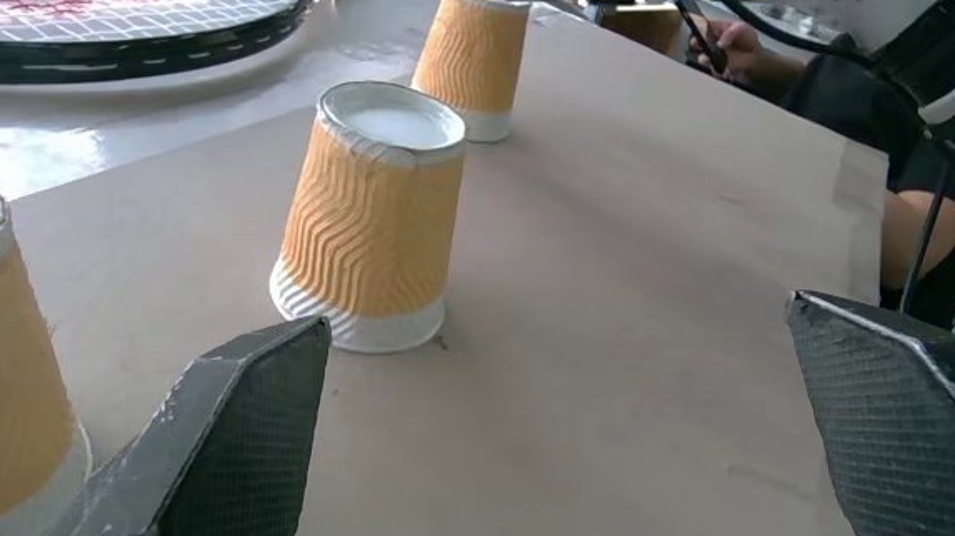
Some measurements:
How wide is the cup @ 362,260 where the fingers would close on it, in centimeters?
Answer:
Roughly 5.7 cm.
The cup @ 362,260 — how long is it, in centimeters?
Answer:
Roughly 9.9 cm.
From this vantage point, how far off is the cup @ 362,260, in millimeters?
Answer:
Roughly 228 mm.
